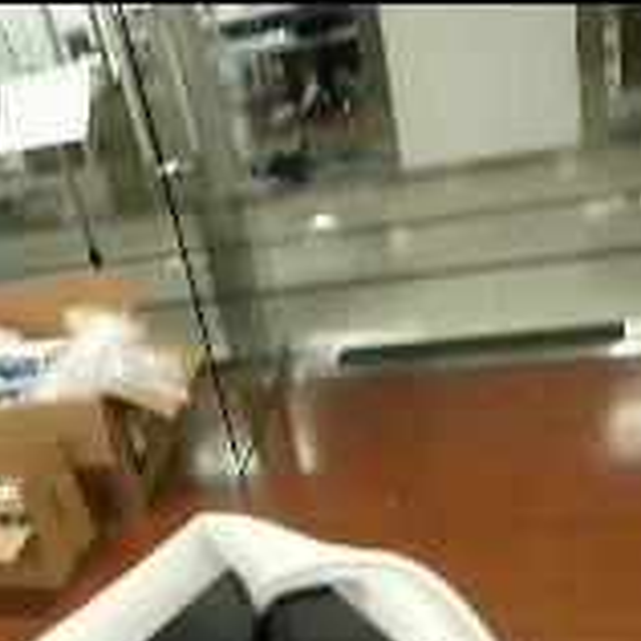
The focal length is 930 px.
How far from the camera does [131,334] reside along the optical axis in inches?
108.84

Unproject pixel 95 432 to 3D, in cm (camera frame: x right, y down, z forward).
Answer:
(-61.9, 30.6, 251.0)

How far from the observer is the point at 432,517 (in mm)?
2404

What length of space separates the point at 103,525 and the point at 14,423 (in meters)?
0.416

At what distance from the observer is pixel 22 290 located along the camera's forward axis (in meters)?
2.961

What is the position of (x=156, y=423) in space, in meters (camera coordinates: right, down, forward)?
(-0.519, 0.327, 2.900)

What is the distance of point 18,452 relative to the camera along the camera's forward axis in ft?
8.313

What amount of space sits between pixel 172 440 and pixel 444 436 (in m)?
0.874

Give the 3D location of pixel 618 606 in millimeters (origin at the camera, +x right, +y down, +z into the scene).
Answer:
(637, 613, 1997)

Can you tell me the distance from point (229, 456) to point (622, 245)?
57.76 inches

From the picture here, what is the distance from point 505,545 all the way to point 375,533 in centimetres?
33.3

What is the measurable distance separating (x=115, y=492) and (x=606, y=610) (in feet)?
4.551

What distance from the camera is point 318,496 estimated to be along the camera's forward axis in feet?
8.488

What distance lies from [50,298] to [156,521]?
0.823m

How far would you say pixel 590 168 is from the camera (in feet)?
10.116

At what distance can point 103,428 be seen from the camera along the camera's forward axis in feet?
8.196

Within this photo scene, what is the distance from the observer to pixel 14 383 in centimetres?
260.1

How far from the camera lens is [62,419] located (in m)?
2.493
